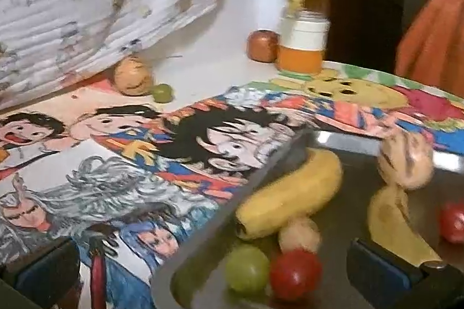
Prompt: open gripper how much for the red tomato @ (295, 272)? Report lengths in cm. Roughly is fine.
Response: Something like 3 cm.

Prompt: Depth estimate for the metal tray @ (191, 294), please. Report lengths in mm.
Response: Depth: 218 mm.

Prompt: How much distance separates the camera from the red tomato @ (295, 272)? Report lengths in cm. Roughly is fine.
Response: Roughly 21 cm.

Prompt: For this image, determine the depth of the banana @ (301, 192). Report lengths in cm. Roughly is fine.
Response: I'd estimate 28 cm.

